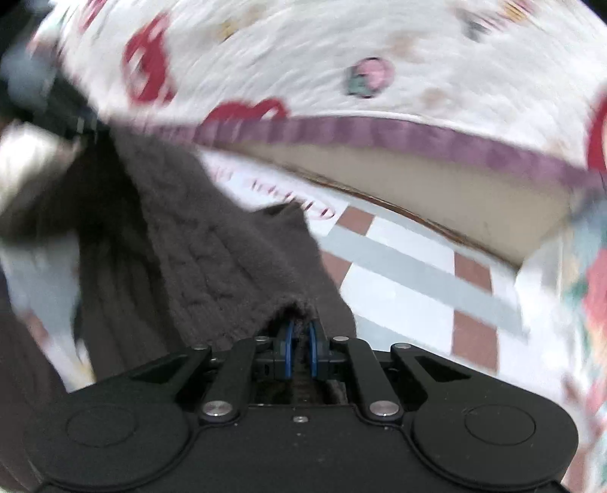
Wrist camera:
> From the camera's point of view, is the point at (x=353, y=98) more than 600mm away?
nope
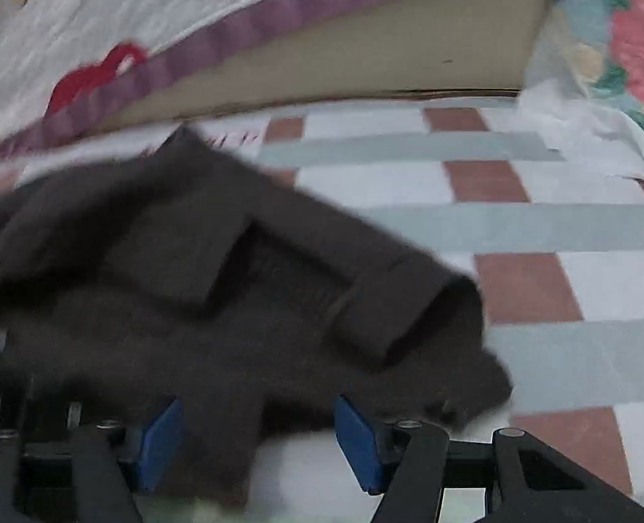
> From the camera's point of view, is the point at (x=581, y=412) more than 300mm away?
nope
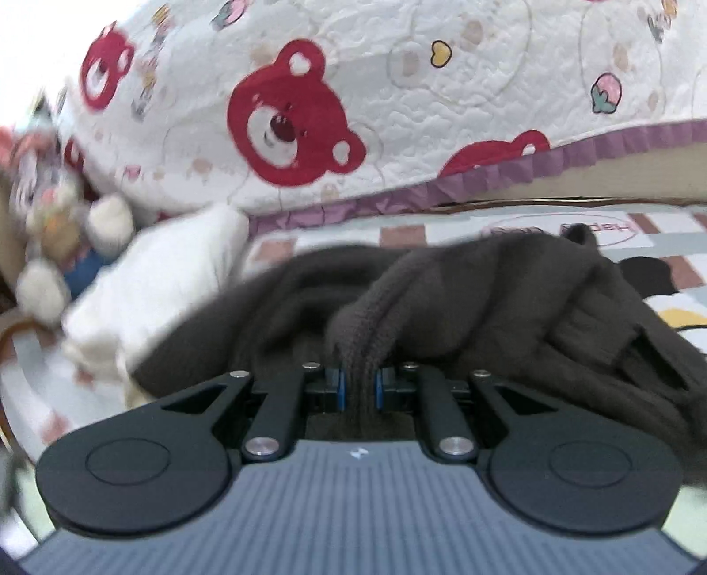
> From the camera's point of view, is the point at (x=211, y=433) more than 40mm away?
yep
